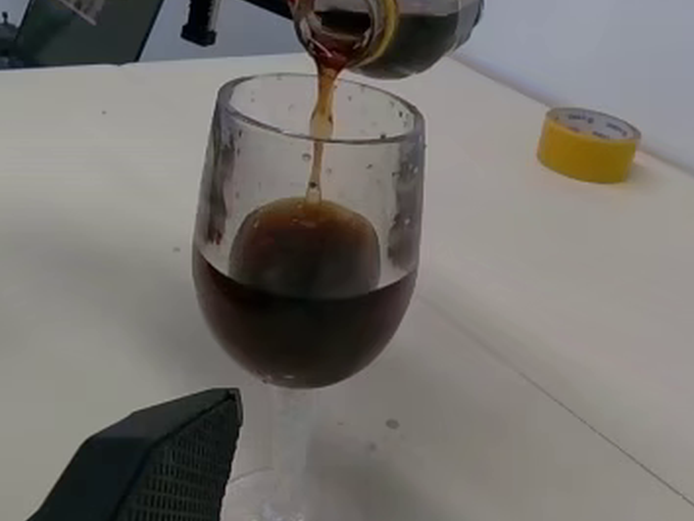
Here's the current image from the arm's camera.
**Pixel (404, 196) or the yellow tape roll seen at (587, 140): which one is farther away from the camera?**
The yellow tape roll seen at (587, 140) is the more distant one.

**Work out how far pixel (451, 498) is from the camera's viewpoint.**
Roughly 0.326 meters from the viewpoint.

**Does pixel (379, 402) appear deeper in the image than pixel (571, 161)?**
no

**How far back from the lens is pixel (306, 151)?**
Somewhere near 0.211 meters.

**Measure the straight-line distance from pixel (616, 449) to the yellow tape roll seen at (587, 140).**
Approximately 0.366 meters.

**Of the two, pixel (616, 449) and pixel (361, 337), which one is farther back?**
pixel (616, 449)

**How far apart, point to point, are pixel (306, 151) and pixel (379, 402)?**
I'd say 0.196 meters.

